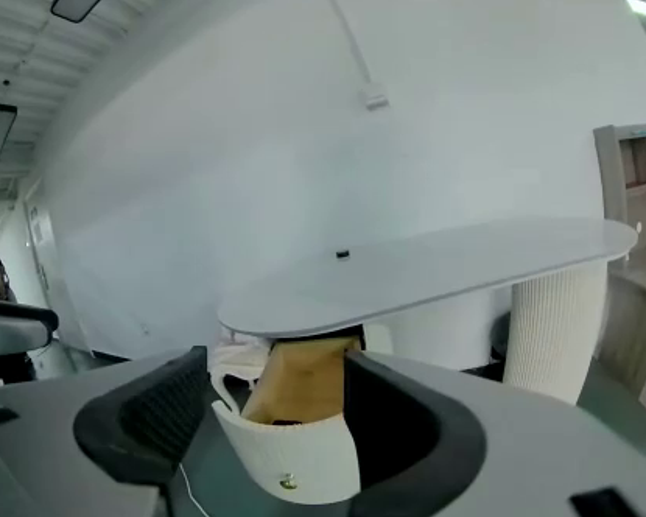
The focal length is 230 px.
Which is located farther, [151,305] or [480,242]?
[151,305]

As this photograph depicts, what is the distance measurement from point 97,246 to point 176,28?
167.4 cm

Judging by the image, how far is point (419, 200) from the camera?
0.927 meters

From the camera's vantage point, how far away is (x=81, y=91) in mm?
982

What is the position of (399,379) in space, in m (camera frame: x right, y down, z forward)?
(0.031, 0.047, 0.090)

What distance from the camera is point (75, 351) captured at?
180.1 cm

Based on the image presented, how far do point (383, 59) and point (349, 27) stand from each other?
22.3 centimetres

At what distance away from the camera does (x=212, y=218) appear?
1074mm

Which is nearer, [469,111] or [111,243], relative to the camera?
[469,111]

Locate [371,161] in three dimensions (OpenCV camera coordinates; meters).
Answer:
(0.205, -0.385, 0.912)

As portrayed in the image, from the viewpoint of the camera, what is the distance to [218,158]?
0.992 m

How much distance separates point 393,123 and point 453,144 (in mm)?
256

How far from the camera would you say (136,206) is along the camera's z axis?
3.721 ft

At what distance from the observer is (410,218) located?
0.950m

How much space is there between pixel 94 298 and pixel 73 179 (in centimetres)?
106.5

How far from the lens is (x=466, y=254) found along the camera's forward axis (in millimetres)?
616

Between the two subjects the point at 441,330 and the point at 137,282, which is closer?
the point at 441,330

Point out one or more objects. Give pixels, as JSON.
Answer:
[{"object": "drawer", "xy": [304, 458]}]
